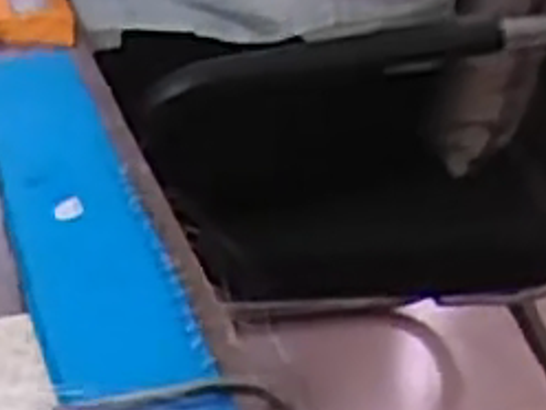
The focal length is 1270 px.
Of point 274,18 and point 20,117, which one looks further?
point 274,18

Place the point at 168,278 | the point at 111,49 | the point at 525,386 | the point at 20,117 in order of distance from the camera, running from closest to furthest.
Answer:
the point at 168,278, the point at 20,117, the point at 111,49, the point at 525,386

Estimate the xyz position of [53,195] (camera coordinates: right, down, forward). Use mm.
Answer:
(-102, -5, 589)

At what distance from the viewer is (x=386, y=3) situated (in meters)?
0.979

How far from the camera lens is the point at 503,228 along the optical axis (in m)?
1.068

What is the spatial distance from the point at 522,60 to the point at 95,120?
0.527 meters

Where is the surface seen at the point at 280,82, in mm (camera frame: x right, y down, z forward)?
(5, -86, 905)

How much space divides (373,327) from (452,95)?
576mm

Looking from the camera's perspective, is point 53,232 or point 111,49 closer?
point 53,232

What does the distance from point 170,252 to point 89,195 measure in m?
0.056

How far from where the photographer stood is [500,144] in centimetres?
110.8

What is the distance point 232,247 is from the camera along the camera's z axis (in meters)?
1.028

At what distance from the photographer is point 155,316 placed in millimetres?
520

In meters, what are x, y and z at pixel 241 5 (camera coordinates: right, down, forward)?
(-0.024, -0.150, 0.961)

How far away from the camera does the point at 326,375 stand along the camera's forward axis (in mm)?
1667

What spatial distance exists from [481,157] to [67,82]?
1.714ft

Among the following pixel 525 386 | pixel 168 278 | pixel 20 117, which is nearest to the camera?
pixel 168 278

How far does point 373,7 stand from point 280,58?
12.0cm

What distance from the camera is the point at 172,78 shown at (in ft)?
2.965

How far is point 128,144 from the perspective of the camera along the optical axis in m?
0.656

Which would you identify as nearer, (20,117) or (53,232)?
(53,232)

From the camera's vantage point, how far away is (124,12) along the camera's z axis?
1.001 metres

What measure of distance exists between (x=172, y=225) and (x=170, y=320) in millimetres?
82
